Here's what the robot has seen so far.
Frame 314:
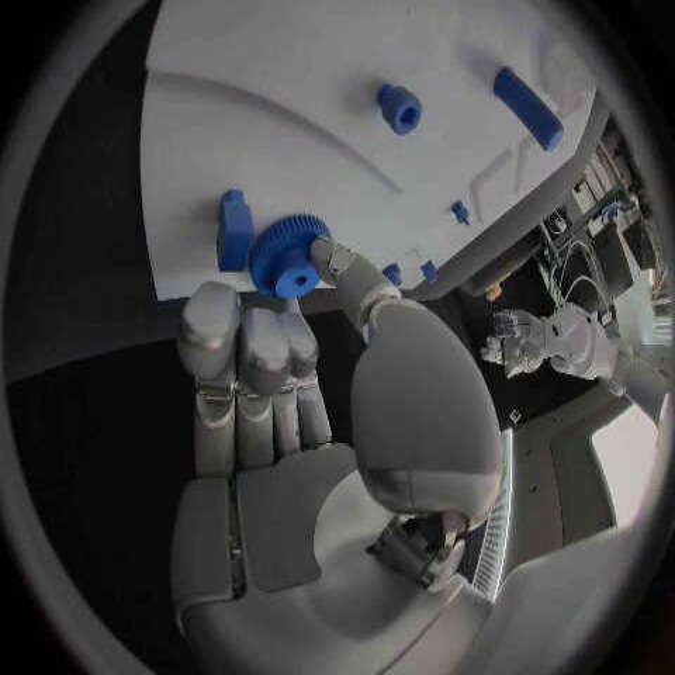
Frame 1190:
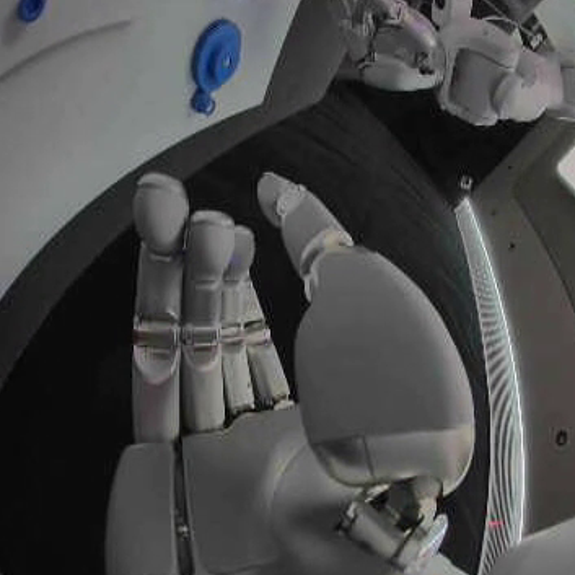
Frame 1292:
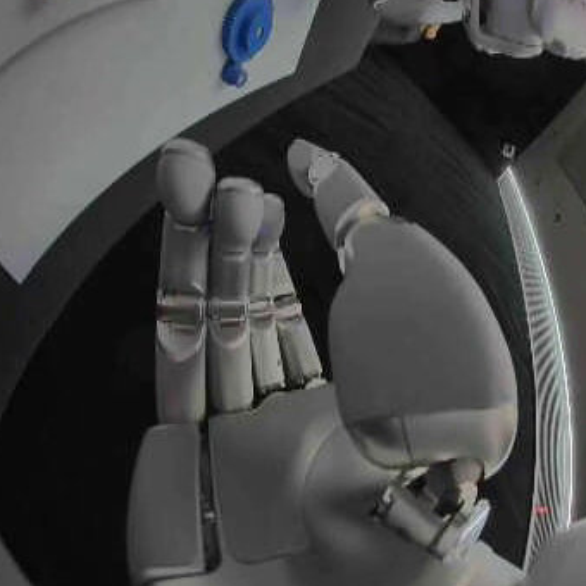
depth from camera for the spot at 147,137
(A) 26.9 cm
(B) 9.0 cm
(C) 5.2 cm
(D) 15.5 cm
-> D
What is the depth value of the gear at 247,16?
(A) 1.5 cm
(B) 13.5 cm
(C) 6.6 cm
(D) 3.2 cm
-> B
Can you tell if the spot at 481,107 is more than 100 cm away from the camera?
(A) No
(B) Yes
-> B
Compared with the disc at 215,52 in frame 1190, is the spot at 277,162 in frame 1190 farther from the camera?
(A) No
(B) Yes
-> B
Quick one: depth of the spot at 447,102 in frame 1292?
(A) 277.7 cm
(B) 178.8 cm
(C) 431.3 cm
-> B
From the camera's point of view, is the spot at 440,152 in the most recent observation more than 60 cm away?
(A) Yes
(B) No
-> A
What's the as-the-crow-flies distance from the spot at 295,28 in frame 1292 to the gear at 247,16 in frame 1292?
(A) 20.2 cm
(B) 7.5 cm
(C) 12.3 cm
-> C
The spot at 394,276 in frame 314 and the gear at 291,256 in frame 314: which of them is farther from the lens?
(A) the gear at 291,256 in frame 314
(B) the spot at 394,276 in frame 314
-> B
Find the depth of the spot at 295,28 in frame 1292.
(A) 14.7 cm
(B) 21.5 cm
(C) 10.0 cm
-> B
